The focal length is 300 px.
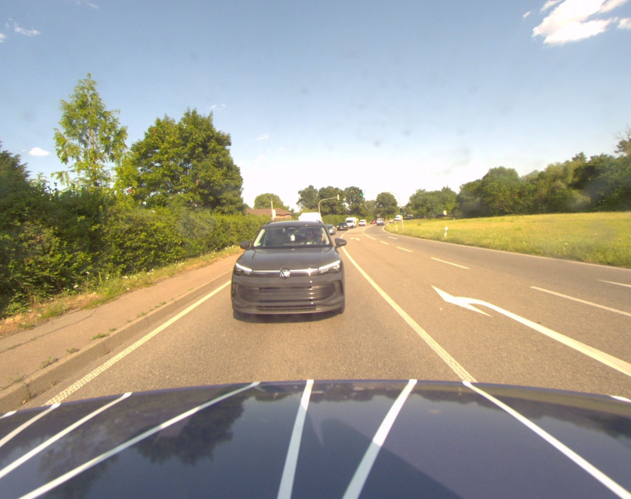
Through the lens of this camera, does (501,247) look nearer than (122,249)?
No

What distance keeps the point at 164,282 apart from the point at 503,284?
29.3 feet

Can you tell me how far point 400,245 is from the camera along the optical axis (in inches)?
812

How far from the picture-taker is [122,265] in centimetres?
800

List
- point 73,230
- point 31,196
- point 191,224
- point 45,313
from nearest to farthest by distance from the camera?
1. point 45,313
2. point 31,196
3. point 73,230
4. point 191,224

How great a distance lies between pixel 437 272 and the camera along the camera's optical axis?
32.1ft

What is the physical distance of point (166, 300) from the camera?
6.62 m

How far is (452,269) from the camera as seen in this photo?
1004 centimetres

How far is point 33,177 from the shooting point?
12.0 meters

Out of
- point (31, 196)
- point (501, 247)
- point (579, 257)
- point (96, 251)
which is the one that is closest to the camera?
point (31, 196)

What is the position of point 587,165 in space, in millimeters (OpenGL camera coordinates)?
(59280, 18543, -66228)

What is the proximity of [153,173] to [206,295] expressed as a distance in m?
19.7

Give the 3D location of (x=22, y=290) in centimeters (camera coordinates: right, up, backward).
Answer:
(-529, -72, -545)

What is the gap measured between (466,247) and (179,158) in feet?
65.0

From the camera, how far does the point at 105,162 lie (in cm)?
1417

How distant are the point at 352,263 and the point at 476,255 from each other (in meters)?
5.91

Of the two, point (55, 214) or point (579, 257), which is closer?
point (55, 214)

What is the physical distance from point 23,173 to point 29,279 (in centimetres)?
1202

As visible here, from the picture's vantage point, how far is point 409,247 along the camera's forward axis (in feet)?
61.5

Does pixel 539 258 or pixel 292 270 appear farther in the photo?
pixel 539 258

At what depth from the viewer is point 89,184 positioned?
45.5ft

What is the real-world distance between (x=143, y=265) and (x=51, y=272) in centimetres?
397

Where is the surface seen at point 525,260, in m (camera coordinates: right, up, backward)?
(7.95, -0.38, -11.74)
